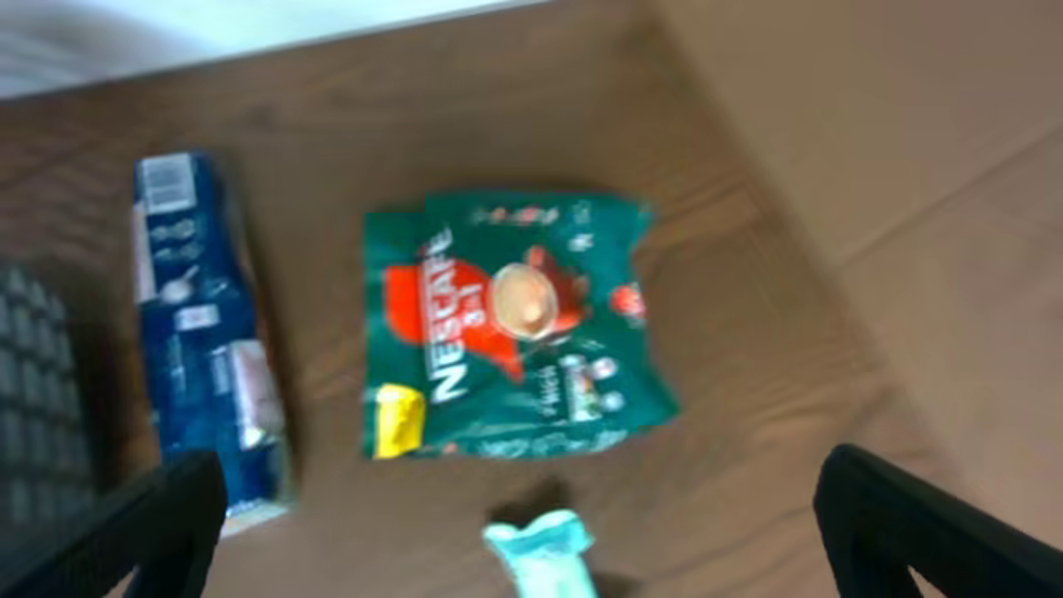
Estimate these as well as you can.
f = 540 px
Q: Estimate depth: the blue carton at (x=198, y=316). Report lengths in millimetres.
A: 363
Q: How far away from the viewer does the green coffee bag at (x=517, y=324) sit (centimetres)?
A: 38.8
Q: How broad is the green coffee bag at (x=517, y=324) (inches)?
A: 8.6
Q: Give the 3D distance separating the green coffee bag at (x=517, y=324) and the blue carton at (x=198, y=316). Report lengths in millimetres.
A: 217
